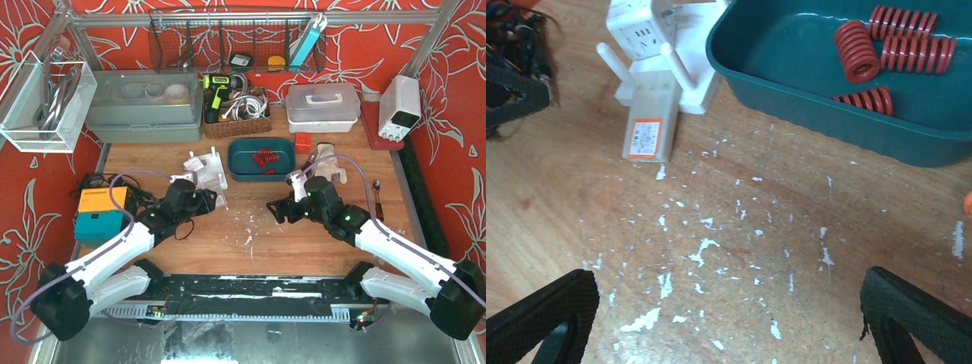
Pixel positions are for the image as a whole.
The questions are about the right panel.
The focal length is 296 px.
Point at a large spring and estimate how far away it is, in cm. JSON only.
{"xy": [855, 49], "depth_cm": 25.9}
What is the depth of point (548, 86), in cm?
41.7
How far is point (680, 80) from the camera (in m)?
0.304
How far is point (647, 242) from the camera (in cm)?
27.4
